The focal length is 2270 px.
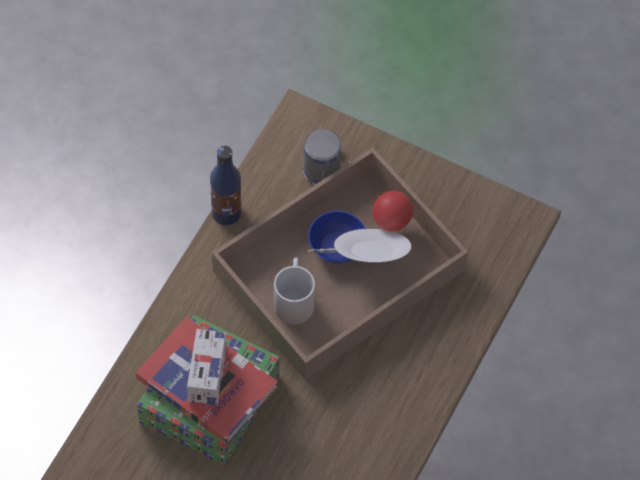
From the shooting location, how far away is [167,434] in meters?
4.286

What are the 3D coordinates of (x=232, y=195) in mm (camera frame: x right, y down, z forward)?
(-171, -87, 4430)

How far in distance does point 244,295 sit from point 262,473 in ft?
1.167

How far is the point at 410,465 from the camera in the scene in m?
4.279

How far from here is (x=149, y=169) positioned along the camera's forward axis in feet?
18.242

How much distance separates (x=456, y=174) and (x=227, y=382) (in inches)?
27.57

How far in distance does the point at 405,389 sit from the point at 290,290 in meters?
0.306

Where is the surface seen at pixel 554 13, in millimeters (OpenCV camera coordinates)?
(602, -581, 5813)

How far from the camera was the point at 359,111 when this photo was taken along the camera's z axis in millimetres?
5655

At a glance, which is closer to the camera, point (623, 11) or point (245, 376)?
point (245, 376)

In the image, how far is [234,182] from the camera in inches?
173.33

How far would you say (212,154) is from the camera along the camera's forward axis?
558.5cm

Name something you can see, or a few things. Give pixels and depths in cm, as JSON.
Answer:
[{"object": "bottle", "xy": [225, 188], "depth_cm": 440.3}, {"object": "plate", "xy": [372, 245], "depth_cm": 443.8}]

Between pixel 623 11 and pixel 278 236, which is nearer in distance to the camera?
pixel 278 236

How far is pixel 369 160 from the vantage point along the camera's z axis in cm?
455.0

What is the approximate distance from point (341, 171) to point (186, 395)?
58.9 centimetres

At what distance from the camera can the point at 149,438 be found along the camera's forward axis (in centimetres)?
429.5

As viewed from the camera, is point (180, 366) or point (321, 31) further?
point (321, 31)
